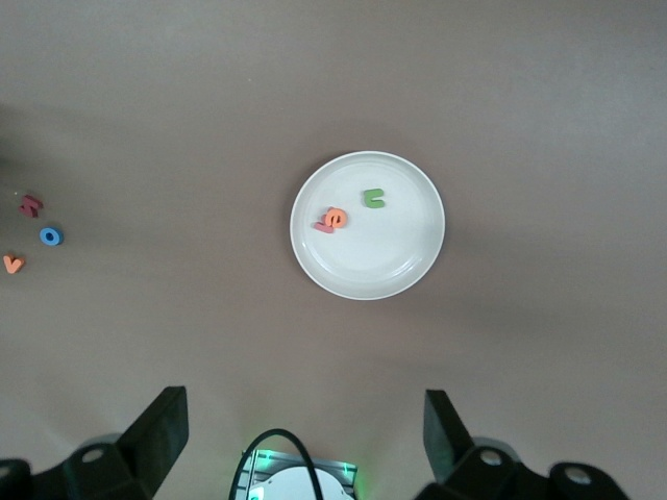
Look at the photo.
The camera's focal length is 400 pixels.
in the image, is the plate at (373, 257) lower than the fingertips no
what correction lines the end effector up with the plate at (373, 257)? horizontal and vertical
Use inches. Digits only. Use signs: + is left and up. -2.6, 0.2
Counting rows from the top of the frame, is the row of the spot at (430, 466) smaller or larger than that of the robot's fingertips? larger
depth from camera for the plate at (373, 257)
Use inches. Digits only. 21.8
